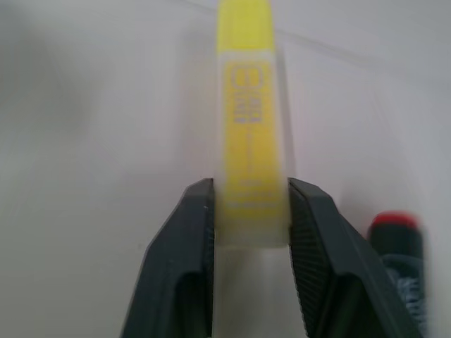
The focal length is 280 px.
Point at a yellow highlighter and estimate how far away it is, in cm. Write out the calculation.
Location: (251, 183)
Endpoints: (218, 124), (280, 123)
Span in the image = sqrt((280 - 218)^2 + (124 - 123)^2) = 62 px
Real span ≈ 2.0 cm
Distance from the camera = focal length * real span / span in the image = 280 * 2.0 / 62 = 9.0 cm
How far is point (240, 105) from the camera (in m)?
0.10
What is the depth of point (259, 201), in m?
0.08
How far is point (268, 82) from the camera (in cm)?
9.9
